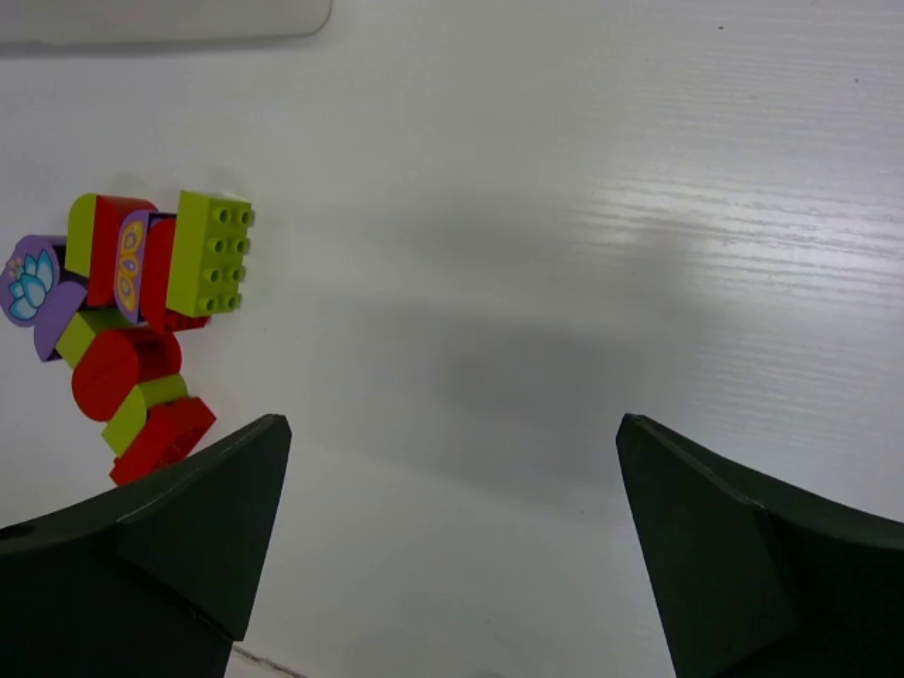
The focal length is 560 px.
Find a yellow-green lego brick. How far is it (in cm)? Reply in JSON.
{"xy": [212, 222], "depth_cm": 28.3}
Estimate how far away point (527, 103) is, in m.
0.25
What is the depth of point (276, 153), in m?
0.29
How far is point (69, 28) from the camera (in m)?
0.32
